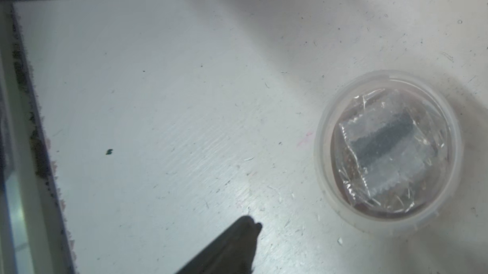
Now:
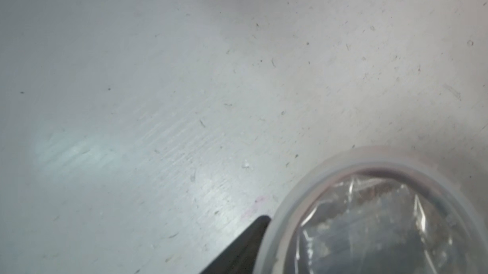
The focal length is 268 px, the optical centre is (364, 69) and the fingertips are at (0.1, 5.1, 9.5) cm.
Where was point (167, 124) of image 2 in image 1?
[242, 87]
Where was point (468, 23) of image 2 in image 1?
[458, 7]
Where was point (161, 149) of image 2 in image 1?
[239, 103]
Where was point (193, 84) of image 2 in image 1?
[258, 60]
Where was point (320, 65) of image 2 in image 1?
[348, 42]
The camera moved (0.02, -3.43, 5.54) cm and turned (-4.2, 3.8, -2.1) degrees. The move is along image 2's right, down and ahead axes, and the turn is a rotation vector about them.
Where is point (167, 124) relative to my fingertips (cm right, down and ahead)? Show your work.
In image 1: (242, 87)
Lens distortion: small
Corrected for the turn = (242, 87) rotated by (4.2, -3.8, 2.1) degrees = (220, 63)
Shift in y = 63 - 124 = -61 px
Pixels from centre = 63 - 69 = -6 px
Depth = (focal length * move down - pixels from centre * move ahead) / shift = (268 * (-3.43) - (-6) * 5.54) / (-61) = (-919.24 - (-33.24)) / (-61) = -886 / (-61) = 14.5 cm
Right of the camera ≈ -10.7 cm
Down from the camera ≈ 2.8 cm
Offset = (right, down, depth) - fingertips = (-10.7, 2.8, 14.5) - (0.1, 5.1, 9.5) = (-10.8, -2.3, 5.0) cm
Between the fingers? no
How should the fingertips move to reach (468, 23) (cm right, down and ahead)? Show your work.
In image 1: (458, 7)
Lens distortion: small, but non-square pixels can throw off triangulation
Depth by eye ≈ 16.7 cm
Right of the camera ≈ 6.4 cm
Down from the camera ≈ -2.7 cm
Offset = (right, down, depth) - fingertips = (6.4, -2.7, 16.7) - (0.1, 5.1, 9.5) = (6.3, -7.8, 7.2) cm
Between the fingers? no
